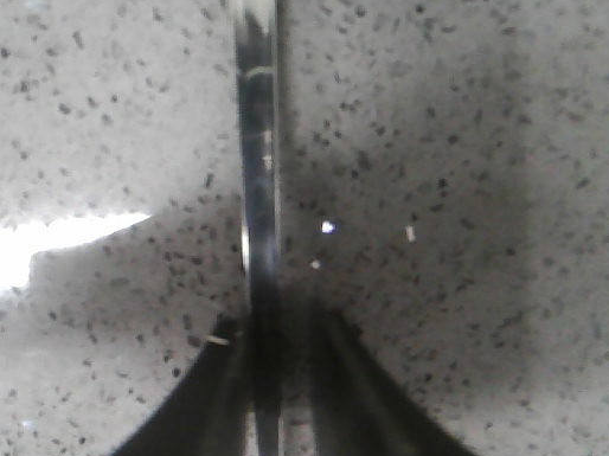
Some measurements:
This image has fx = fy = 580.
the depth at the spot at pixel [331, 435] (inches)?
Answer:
4 in
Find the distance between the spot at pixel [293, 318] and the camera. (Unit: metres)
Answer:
0.13 m
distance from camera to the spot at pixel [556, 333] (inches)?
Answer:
5 in
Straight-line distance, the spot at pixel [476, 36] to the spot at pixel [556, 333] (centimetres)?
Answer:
7 cm
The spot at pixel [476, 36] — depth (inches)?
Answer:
4 in
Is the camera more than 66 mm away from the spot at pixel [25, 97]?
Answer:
yes
